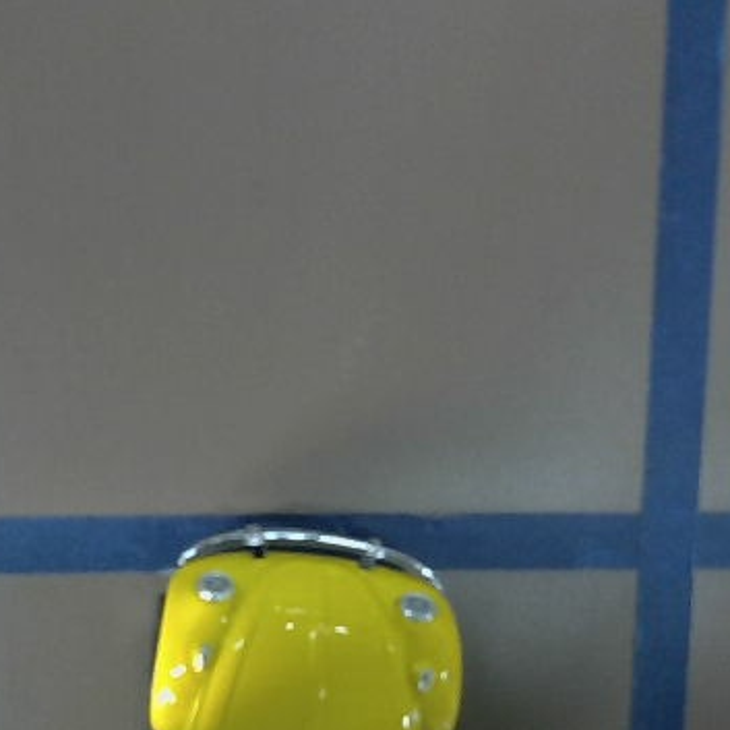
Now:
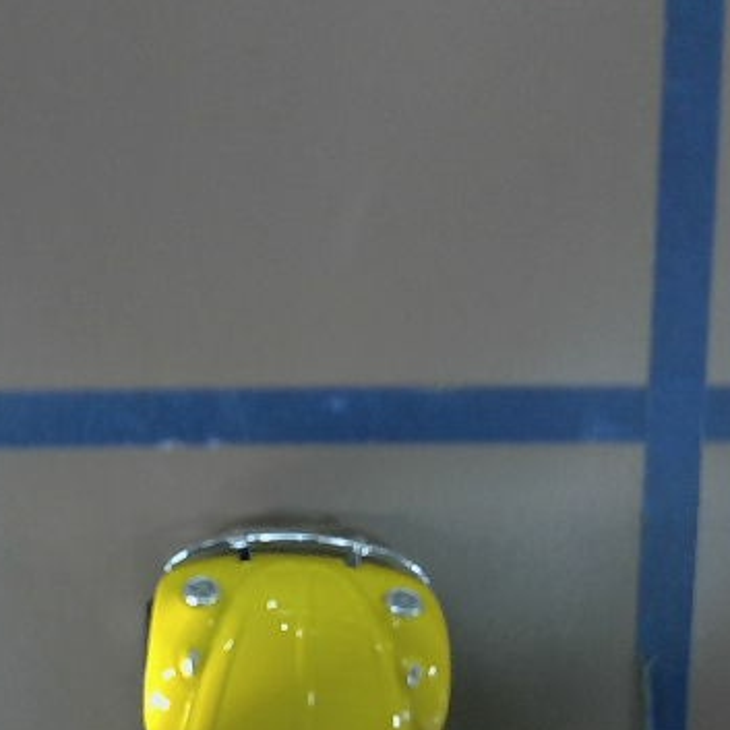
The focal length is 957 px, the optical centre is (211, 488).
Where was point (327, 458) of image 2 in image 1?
hidden
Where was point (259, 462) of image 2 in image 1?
hidden
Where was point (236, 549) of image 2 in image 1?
moved
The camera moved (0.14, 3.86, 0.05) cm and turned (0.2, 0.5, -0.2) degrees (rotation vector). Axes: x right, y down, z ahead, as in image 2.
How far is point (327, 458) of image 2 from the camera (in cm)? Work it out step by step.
Same point in image 1: hidden, so can't triangulate
Depth by eye ≈ 16.7 cm
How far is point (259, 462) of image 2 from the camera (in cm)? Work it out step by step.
Same point in image 1: hidden, so can't triangulate
Depth by eye ≈ 16.7 cm
